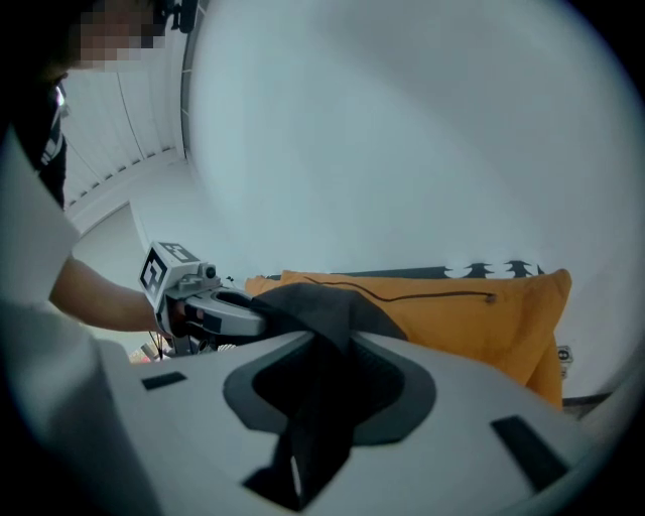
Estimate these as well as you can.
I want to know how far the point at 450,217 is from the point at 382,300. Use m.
0.189 m
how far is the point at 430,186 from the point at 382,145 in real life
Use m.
0.118 m
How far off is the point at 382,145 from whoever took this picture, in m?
0.242 m
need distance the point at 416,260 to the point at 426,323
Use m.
0.183 m
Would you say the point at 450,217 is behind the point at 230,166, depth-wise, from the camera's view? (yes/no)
no
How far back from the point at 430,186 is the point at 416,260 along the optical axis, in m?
0.080 m
